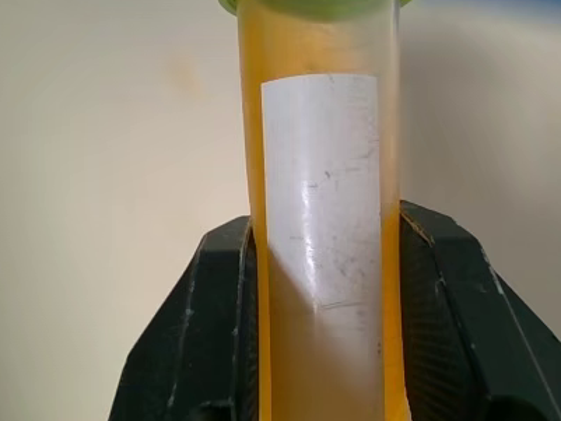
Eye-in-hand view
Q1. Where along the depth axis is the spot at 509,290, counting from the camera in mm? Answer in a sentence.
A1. The picture puts the spot at 509,290 at a depth of 70 mm.

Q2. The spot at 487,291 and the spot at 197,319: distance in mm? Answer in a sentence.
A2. Going straight from the spot at 487,291 to the spot at 197,319 covers 36 mm.

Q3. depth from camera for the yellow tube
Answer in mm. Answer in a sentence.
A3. Measured from the camera, the yellow tube is 82 mm away.

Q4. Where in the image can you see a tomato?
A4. I don't see a tomato.

